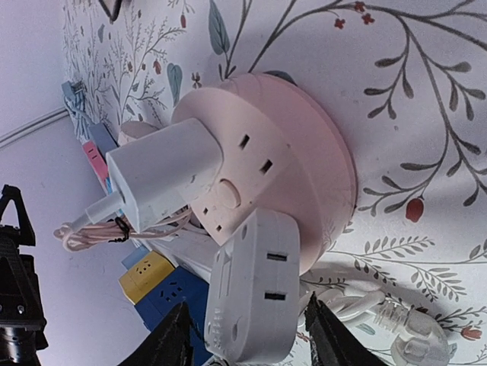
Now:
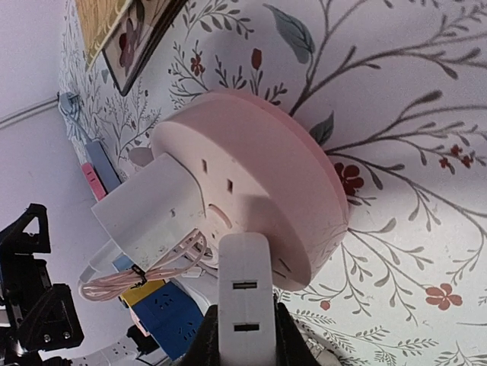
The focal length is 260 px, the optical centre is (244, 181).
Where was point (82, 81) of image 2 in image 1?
[83, 63]
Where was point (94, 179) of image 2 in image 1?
[96, 156]
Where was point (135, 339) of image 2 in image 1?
hidden
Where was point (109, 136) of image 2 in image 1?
[110, 107]
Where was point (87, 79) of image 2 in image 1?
[86, 55]
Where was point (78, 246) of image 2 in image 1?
[97, 258]
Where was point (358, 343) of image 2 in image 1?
[472, 274]
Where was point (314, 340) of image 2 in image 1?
[395, 297]
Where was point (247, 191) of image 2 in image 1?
moved
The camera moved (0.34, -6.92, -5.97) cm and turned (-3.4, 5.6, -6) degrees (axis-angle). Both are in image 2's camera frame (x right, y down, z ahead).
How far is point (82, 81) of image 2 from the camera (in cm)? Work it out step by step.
In image 1: (83, 63)
Lens distortion: too large to triangulate
Depth by eye ≈ 35.0 cm
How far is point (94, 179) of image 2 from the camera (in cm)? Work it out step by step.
In image 1: (96, 156)
Lens distortion: too large to triangulate
Depth by eye ≈ 34.0 cm
